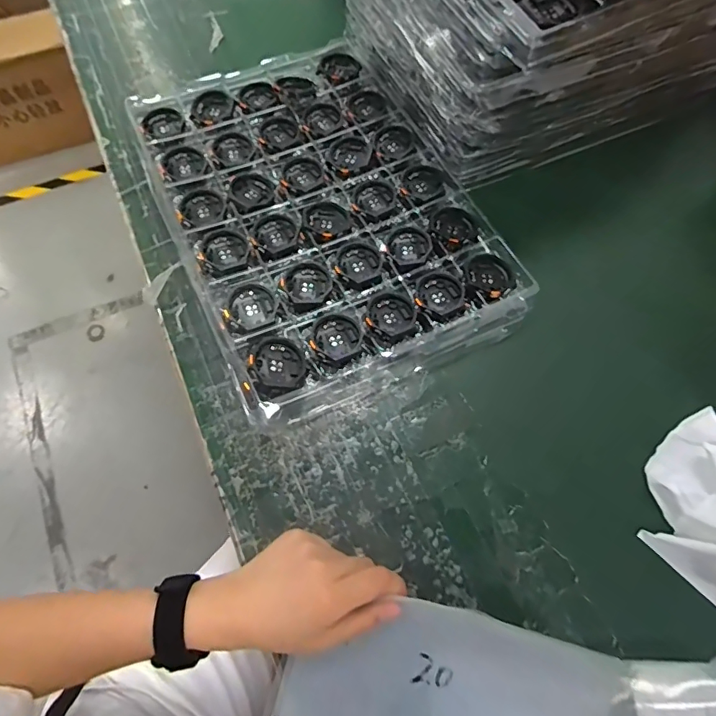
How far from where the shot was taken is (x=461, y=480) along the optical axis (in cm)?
43.3

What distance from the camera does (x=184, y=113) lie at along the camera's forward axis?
1.870 ft

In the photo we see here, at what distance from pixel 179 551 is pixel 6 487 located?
1.447 ft

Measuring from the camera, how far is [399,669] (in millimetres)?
362

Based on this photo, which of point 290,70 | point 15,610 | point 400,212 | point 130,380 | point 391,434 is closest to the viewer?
point 15,610

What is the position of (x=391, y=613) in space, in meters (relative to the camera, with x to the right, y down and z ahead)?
(0.025, 0.188, 0.359)

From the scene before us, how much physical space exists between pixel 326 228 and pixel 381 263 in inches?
2.87

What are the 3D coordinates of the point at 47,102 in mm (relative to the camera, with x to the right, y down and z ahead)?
(-921, -760, 1425)

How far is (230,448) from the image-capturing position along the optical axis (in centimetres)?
43.9

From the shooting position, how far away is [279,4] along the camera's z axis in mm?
706

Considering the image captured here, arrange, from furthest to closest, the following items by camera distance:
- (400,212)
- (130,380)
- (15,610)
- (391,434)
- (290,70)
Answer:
(130,380), (290,70), (400,212), (391,434), (15,610)

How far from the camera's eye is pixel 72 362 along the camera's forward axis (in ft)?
4.22

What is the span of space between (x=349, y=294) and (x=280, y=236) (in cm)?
10.0

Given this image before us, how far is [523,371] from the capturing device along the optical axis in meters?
0.60

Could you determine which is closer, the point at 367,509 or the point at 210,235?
the point at 367,509

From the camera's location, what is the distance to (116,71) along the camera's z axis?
0.64 metres

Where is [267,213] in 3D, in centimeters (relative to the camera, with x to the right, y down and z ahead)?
(-9.6, -15.5, 51.5)

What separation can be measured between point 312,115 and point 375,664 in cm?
56.9

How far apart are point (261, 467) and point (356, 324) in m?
0.16

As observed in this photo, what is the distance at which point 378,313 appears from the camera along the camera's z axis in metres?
0.47

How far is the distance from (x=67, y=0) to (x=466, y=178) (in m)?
0.64

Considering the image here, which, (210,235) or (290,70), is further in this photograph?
(290,70)
